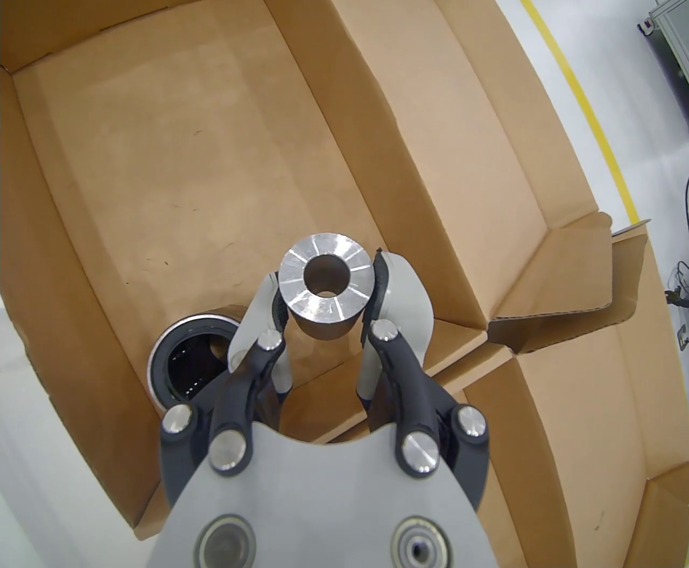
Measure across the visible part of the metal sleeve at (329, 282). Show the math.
Real size ≈ 4.0 cm
Edges: (288, 308), (370, 258)
Apparent size = sqrt((370 - 288)^2 + (308 - 258)^2) = 96 px
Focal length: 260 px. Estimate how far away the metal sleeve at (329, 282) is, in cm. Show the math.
Distance = focal length * real size / apparent size = 260 * 4.0 / 96 = 10.8 cm
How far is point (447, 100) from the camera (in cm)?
18.3
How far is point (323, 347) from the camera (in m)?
0.19
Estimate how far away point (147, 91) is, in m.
0.18
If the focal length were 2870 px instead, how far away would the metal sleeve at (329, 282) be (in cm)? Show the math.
Distance = focal length * real size / apparent size = 2870 * 4.0 / 96 = 119.6 cm
